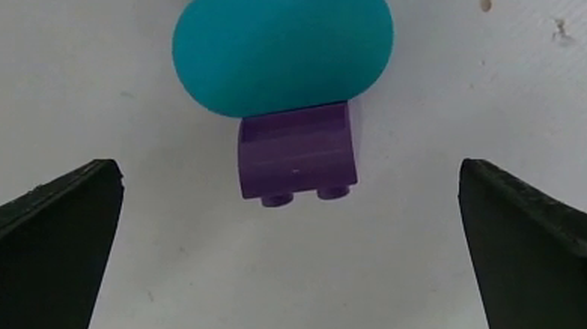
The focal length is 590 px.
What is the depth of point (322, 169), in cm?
15.8
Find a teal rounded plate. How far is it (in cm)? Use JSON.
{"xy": [295, 39], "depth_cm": 16.3}
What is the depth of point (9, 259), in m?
0.098
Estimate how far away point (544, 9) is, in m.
0.195
